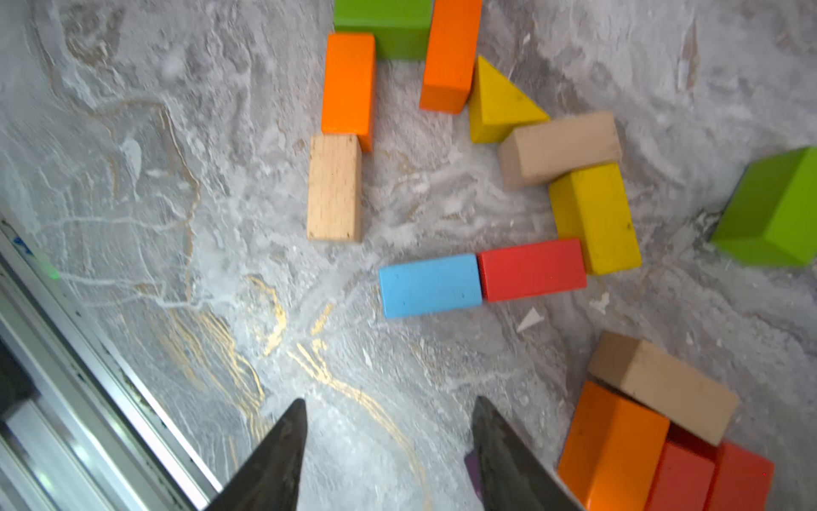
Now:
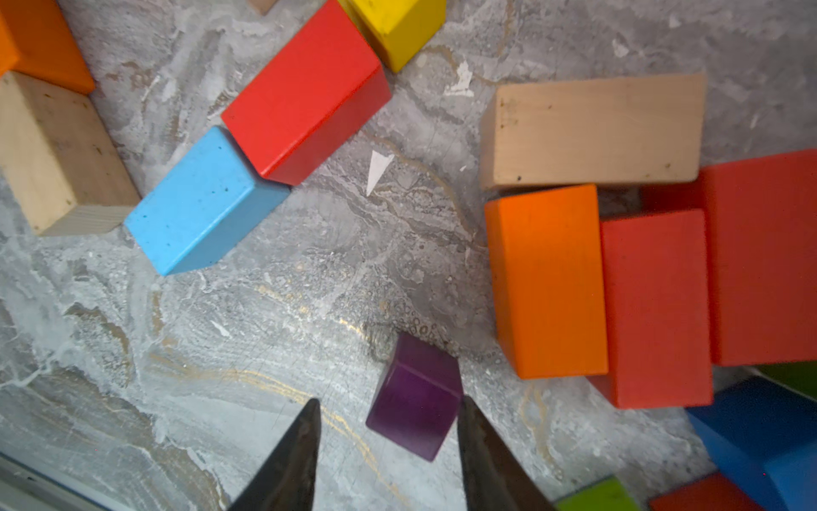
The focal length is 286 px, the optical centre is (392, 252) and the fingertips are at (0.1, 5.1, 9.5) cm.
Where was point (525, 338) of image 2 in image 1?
[600, 487]
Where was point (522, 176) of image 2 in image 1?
[636, 393]
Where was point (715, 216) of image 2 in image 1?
[720, 472]
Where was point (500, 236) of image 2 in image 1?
[610, 419]
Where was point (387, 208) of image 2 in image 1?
[525, 346]
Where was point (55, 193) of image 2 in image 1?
[341, 223]
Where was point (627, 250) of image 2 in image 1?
[672, 465]
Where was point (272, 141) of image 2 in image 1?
[505, 285]
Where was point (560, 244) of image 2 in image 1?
[641, 443]
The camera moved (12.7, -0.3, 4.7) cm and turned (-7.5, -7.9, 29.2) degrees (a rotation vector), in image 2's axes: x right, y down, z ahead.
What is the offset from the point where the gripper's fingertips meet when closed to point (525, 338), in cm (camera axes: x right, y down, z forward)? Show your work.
In image 1: (600, 487)
Lens distortion: small
With the camera's turn undone = (600, 487) rotated by (7.5, 7.9, -29.2) degrees = (738, 315)
Disparity in x = 738 - 525 = 213 px
Pixels from centre = 738 - 392 = 346 px
Depth = (focal length * move right - pixels from centre * move ahead) / disparity = (286 * 12.7 - 346 * 4.7) / 213 = (3632.2 - 1626.2) / 213 = 2006 / 213 = 9.4 cm
Right of the camera = (x - centre x) * depth / focal length = (525 - 392) * 9.4 / 286 = 4.4 cm
Down from the camera = (y - centre y) * depth / focal length = (338 - 252) * 9.4 / 286 = 2.8 cm
Offset = (right, down, depth) - fingertips = (4.4, 2.8, 9.4) - (0.1, 5.1, 9.5) = (4.3, -2.3, -0.1) cm
Between the fingers? no
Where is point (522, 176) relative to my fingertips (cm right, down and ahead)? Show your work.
In image 1: (636, 393)
Lens distortion: small
With the camera's turn undone = (636, 393) rotated by (7.5, 7.9, -29.2) degrees = (740, 207)
Disparity in x = 740 - 522 = 218 px
Pixels from centre = 740 - 392 = 348 px
Depth = (focal length * move right - pixels from centre * move ahead) / disparity = (286 * 12.7 - 348 * 4.7) / 218 = (3632.2 - 1635.6) / 218 = 1996.6 / 218 = 9.2 cm
Right of the camera = (x - centre x) * depth / focal length = (522 - 392) * 9.2 / 286 = 4.2 cm
Down from the camera = (y - centre y) * depth / focal length = (176 - 252) * 9.2 / 286 = -2.4 cm
Offset = (right, down, depth) - fingertips = (4.2, -2.4, 9.2) - (0.1, 5.1, 9.5) = (4.1, -7.5, -0.3) cm
Between the fingers? no
